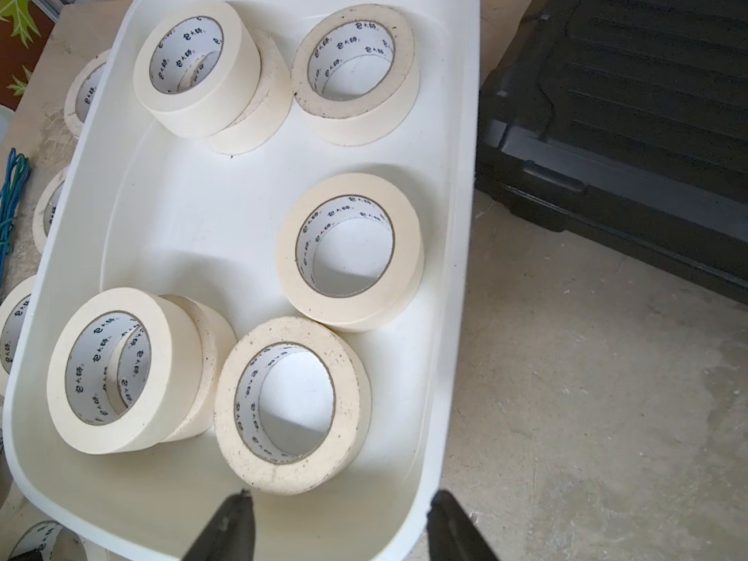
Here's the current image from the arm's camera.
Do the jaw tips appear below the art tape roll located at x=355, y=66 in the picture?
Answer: Yes.
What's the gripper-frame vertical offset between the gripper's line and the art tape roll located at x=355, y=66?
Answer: 4 inches up.
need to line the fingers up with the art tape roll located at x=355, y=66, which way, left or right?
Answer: Pretty sure it's right.
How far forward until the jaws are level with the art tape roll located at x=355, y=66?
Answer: The art tape roll located at x=355, y=66: 15 inches.
